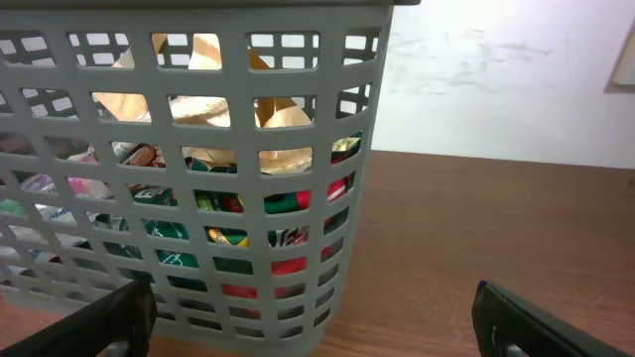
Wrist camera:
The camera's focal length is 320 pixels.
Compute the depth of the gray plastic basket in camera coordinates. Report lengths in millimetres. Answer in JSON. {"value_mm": 155}
